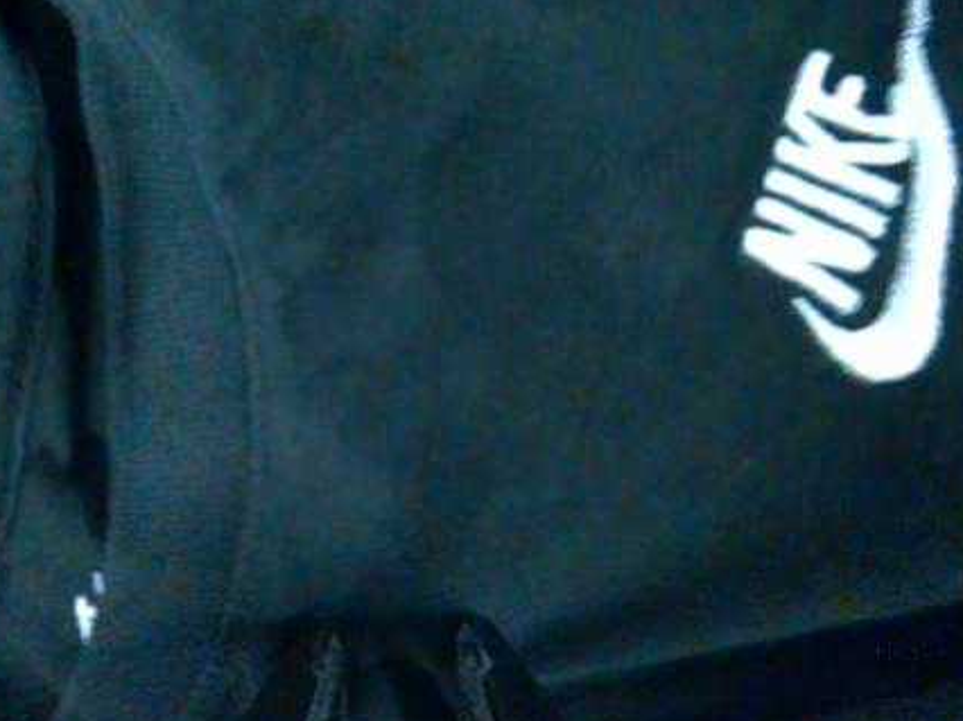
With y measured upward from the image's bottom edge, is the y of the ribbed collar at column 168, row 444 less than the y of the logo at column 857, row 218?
yes

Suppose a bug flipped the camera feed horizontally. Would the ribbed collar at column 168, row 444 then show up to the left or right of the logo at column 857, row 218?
right

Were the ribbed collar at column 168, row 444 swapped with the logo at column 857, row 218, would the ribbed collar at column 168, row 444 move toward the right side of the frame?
yes

